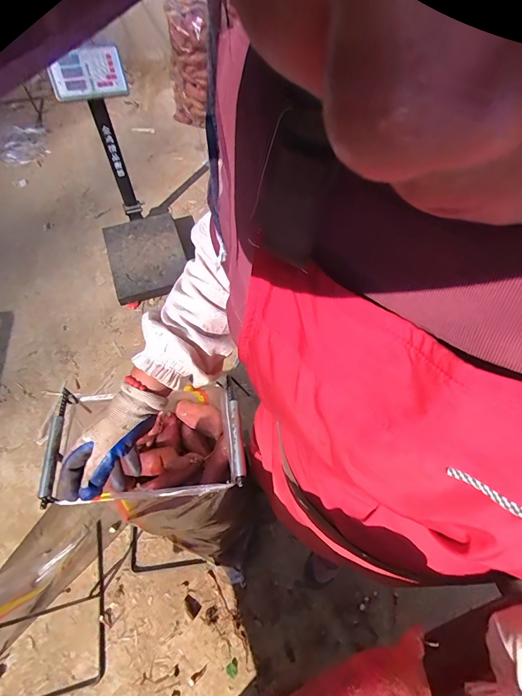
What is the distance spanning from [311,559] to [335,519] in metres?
0.935

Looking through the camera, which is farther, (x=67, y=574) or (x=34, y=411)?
(x=34, y=411)

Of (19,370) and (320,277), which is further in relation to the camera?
(19,370)

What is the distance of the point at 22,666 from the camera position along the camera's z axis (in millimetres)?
987

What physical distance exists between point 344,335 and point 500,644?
23.2cm

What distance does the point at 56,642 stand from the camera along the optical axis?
3.317ft

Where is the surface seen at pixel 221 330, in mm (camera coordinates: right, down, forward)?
(-51, -23, 466)

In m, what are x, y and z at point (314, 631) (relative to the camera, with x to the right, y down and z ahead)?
(0.152, 0.806, 1.030)

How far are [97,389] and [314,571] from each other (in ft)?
3.239

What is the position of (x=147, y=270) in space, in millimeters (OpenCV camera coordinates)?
(-479, -325, 1524)

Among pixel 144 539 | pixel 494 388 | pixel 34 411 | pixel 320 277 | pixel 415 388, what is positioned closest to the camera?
pixel 494 388

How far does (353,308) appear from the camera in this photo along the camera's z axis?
190 mm

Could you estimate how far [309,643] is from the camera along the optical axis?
1.022 meters

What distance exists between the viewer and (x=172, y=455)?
756mm

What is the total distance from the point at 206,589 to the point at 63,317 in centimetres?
119.2

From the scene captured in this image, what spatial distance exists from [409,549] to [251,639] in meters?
1.032

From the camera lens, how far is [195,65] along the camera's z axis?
1907 mm

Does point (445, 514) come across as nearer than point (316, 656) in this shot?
Yes

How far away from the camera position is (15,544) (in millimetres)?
1143

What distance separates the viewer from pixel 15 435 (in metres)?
1.313

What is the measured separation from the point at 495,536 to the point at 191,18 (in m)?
2.446

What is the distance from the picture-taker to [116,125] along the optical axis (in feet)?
6.382

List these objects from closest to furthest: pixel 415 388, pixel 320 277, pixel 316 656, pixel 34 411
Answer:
pixel 415 388 < pixel 320 277 < pixel 316 656 < pixel 34 411
